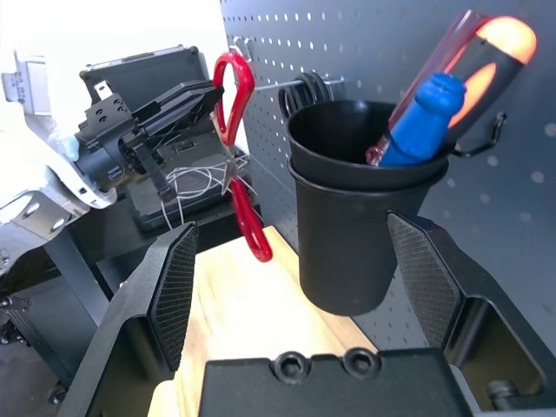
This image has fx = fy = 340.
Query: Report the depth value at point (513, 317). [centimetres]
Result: 7.4 cm.
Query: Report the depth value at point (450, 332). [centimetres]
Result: 8.6 cm.
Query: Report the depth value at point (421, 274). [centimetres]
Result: 10.3 cm.
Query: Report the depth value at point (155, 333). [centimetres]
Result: 8.5 cm.
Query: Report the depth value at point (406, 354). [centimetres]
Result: 6.3 cm.
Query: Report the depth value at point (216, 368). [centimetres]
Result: 6.3 cm.
